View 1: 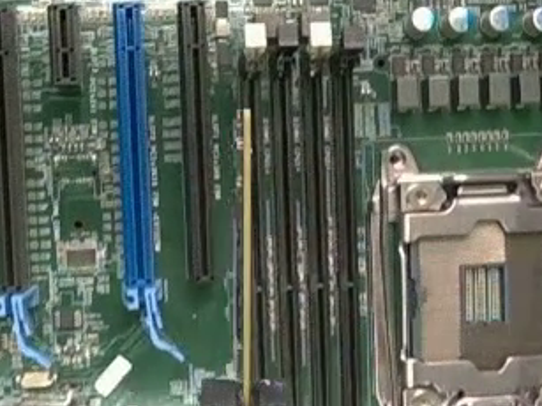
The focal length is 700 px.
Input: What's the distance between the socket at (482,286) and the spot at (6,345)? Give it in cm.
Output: 16.1 cm
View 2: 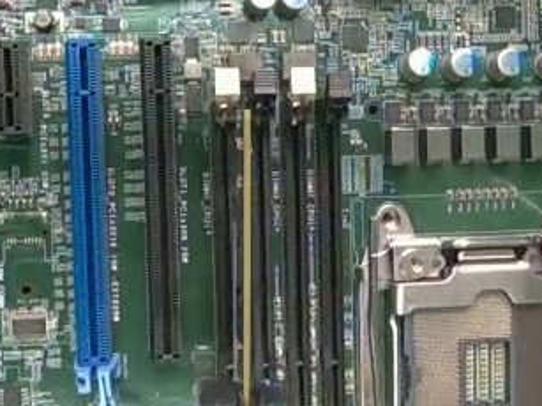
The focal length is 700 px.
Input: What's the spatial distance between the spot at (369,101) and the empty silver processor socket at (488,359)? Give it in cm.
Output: 8.5 cm
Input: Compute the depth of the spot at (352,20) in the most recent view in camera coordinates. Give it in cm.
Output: 20.5 cm
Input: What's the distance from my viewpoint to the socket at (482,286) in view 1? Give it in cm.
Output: 24.4 cm
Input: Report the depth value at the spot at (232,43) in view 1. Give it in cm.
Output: 22.7 cm
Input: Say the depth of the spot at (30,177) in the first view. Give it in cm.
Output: 21.9 cm
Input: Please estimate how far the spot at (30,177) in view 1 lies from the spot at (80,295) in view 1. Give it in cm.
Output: 4.2 cm
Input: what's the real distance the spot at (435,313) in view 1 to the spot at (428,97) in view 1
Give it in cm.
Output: 7.2 cm
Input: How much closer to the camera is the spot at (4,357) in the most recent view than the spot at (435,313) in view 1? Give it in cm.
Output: 4.7 cm
